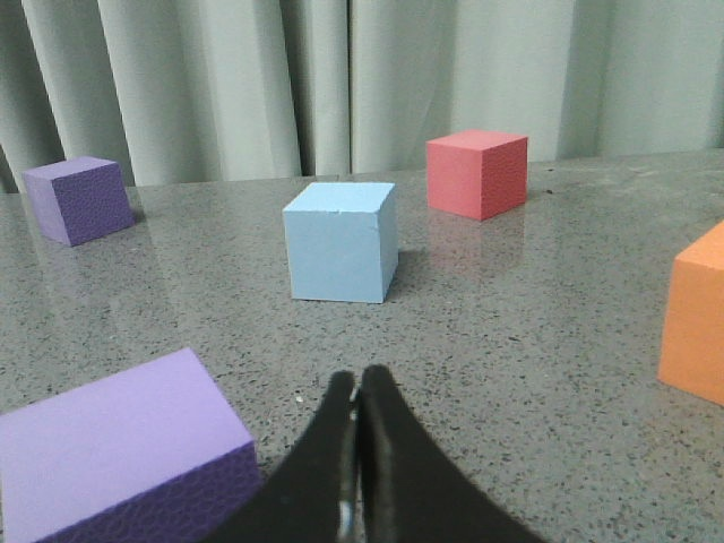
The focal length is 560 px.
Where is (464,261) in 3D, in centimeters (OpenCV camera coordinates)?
(7.5, 0.3, 39.3)

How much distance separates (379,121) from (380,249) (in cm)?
32.1

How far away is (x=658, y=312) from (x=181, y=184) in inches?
19.95

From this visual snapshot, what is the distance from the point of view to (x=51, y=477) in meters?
0.15

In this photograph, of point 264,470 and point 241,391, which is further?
point 241,391

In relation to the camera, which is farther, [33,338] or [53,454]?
[33,338]

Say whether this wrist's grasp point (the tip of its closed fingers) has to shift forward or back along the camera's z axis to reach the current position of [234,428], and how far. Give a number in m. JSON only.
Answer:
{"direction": "forward", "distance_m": 0.042}

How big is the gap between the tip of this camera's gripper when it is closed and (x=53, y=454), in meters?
0.10

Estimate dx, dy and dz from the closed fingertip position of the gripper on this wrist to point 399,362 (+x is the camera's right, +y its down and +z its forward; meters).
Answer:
(0.018, 0.022, 0.170)

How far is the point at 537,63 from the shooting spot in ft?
1.94

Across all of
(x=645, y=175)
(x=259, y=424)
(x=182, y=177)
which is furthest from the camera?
(x=182, y=177)

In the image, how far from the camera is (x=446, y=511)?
0.07m

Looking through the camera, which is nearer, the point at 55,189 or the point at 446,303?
the point at 446,303

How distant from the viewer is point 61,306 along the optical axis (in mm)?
376

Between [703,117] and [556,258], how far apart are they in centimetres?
35.3

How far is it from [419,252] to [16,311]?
0.28 metres

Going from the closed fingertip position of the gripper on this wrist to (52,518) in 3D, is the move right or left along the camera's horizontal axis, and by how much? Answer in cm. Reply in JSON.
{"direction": "left", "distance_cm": 7.6}

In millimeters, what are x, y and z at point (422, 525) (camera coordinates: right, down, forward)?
(7, 30, 63)

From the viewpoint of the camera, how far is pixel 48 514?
0.14 m

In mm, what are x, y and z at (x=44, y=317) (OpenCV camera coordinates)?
(-203, 38, 363)

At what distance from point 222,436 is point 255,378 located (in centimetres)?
12.9

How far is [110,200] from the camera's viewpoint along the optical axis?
497mm

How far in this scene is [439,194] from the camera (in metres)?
0.49

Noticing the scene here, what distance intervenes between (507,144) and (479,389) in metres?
0.26

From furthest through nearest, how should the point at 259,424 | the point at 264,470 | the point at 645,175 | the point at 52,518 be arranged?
the point at 645,175
the point at 259,424
the point at 264,470
the point at 52,518

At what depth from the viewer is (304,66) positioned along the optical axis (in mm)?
618

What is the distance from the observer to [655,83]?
0.61 meters
